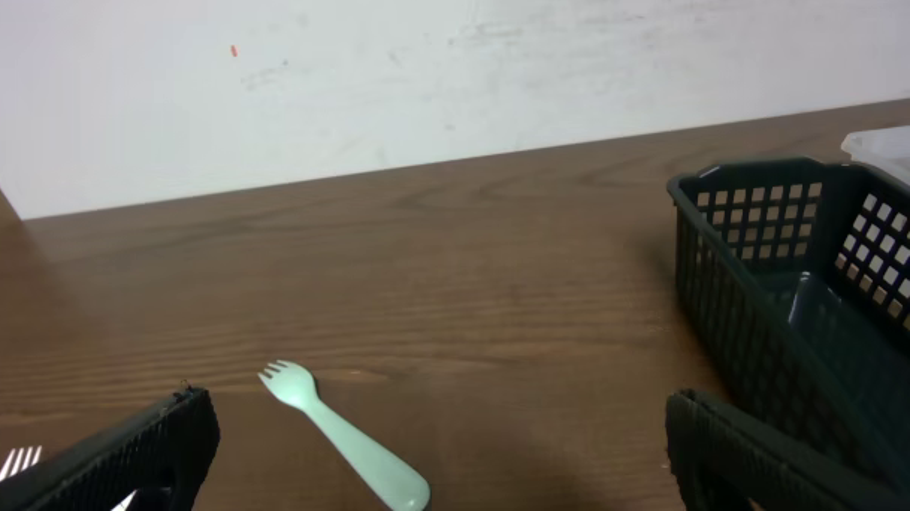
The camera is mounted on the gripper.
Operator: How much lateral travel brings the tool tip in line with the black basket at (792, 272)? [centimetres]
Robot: right 26.2
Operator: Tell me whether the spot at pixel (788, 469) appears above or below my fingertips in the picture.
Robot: below
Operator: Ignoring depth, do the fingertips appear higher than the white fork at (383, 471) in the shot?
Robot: yes
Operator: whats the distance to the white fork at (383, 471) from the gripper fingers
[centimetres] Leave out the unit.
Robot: 19.4
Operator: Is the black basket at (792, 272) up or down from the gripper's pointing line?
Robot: down
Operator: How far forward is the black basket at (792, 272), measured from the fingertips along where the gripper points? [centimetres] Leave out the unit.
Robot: 23.7
